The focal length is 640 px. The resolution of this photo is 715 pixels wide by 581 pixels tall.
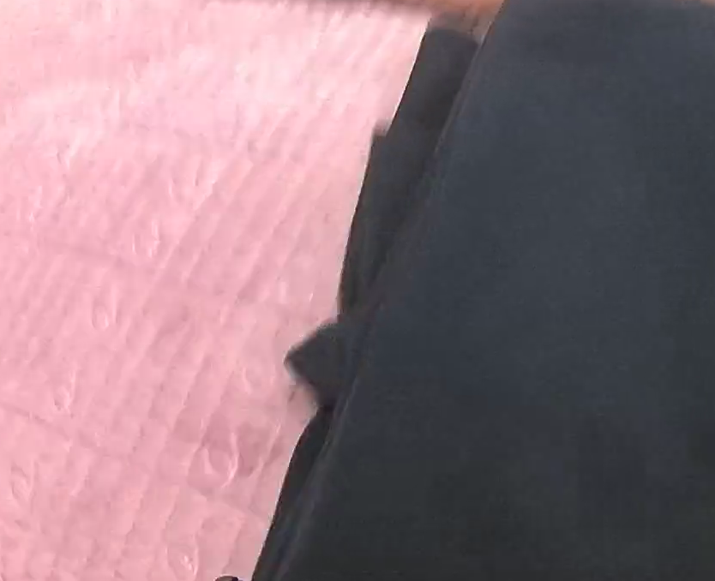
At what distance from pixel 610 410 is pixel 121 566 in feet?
0.557

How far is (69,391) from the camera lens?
237 mm

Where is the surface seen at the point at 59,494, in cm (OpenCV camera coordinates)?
(-11.5, 6.9, 21.6)

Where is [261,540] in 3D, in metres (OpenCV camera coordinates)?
(-0.034, 0.082, 0.204)

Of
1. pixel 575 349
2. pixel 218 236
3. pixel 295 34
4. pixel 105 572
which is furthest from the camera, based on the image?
pixel 295 34

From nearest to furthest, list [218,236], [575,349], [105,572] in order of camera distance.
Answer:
[575,349] < [105,572] < [218,236]

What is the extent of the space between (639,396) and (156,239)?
20.5 cm

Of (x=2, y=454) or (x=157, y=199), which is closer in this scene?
(x=2, y=454)

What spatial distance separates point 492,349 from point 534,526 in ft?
0.149

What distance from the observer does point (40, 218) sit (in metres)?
0.286

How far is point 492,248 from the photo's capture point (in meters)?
0.169

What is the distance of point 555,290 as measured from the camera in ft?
0.535

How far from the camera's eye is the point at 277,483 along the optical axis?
21.4 cm

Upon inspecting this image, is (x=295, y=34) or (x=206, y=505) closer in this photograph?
(x=206, y=505)

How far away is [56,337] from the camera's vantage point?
0.251 meters

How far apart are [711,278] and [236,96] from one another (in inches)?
9.41

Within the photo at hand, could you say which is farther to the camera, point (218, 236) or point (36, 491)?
point (218, 236)

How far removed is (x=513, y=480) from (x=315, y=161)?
0.185m

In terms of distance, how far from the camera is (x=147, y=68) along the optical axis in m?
0.334

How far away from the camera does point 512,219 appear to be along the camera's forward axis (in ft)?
0.564

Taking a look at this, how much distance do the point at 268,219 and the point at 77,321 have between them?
9.0 centimetres

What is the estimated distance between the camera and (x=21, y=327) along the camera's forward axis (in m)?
0.255

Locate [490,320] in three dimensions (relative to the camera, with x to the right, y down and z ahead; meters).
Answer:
(0.034, 0.007, 0.162)
